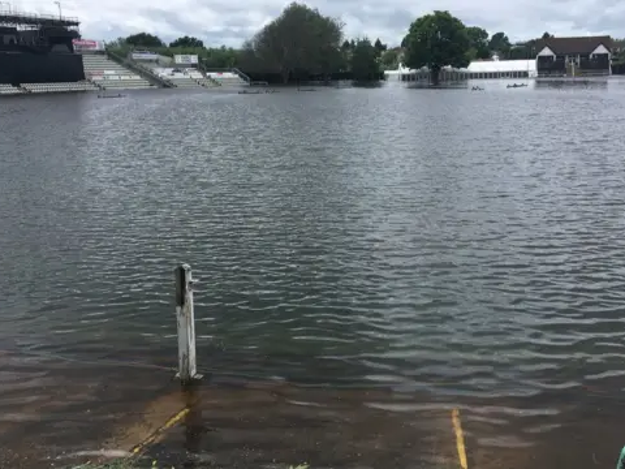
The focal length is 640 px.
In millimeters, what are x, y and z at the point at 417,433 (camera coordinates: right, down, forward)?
(1225, 2320, 7474)

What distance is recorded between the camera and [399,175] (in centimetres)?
2678

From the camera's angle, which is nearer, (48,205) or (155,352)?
(155,352)

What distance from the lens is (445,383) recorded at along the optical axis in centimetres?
900

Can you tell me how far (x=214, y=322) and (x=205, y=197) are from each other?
1200cm

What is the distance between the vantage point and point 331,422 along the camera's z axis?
25.6ft

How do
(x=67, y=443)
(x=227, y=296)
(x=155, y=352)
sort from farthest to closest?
(x=227, y=296)
(x=155, y=352)
(x=67, y=443)

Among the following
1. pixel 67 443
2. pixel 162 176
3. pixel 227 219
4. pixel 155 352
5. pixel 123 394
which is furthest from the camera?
pixel 162 176

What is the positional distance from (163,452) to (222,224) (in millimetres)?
12398

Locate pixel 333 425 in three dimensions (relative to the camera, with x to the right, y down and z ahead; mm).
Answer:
(259, 2288, 7719)

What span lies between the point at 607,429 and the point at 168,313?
26.1ft

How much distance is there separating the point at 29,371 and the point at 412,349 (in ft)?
19.3

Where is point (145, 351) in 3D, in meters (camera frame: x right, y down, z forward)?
(-2.72, 1.90, 10.64)

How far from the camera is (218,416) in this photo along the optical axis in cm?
803

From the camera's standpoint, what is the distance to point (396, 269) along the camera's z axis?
47.2 ft

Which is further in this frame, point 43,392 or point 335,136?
point 335,136

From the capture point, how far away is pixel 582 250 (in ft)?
50.3

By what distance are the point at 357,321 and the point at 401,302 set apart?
1.24m

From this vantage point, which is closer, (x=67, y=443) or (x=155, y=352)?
(x=67, y=443)

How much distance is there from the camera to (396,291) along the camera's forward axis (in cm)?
1303

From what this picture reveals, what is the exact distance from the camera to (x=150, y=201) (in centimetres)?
2296

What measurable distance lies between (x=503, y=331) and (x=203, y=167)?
22062 mm

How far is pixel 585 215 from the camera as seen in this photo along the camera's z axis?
18.7 meters
